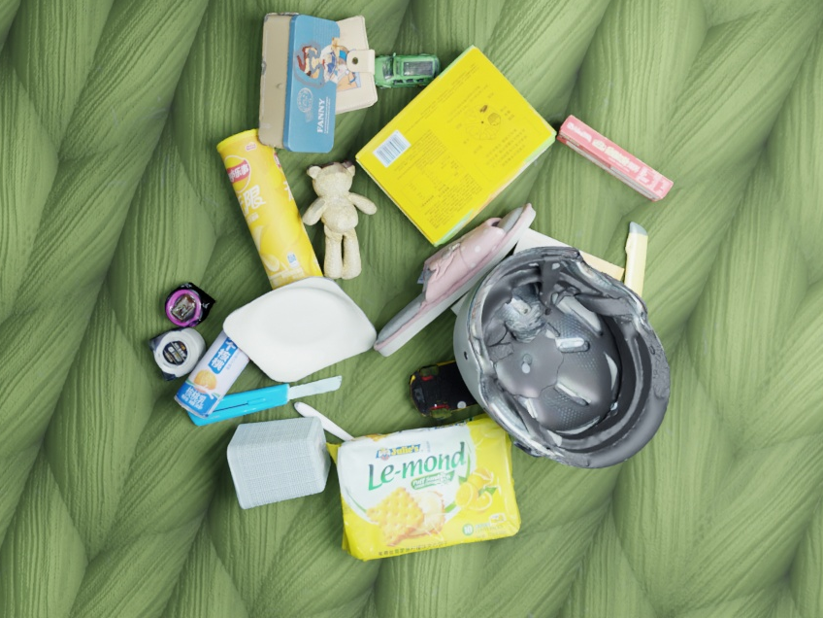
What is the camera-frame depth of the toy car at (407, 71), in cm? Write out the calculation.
Edges: (374, 72), (440, 68)
Actual span parallel to the image plane ≈ 8.6 cm
Span in the image = √((440 - 374)² + (72 - 68)²) = 66 px
Focal length ≈ 890 px
Depth = focal length · actual span / span in the image = 890 · 8.6 / 66 = 116.0 cm
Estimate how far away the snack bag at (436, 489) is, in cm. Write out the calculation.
Edges: (341, 502), (512, 474)
Actual span parallel to the image plane ≈ 22.6 cm
Span in the image = √((512 - 341)² + (502 - 474)²) = 173 px
Depth = focal length · actual span / span in the image = 890 · 22.6 / 173 = 116.3 cm
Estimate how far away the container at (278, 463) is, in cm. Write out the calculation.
Edges: (227, 461), (329, 461)
Actual span parallel to the image plane ≈ 13.5 cm
Span in the image = 329 - 227 = 102 px
Depth = focal length · actual span / span in the image = 890 · 13.5 / 102 = 117.8 cm
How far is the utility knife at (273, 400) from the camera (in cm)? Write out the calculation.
Edges: (190, 417), (341, 378)
Actual span parallel to the image plane ≈ 21.2 cm
Span in the image = √((341 - 190)² + (417 - 378)²) = 156 px
Depth = focal length · actual span / span in the image = 890 · 21.2 / 156 = 120.9 cm
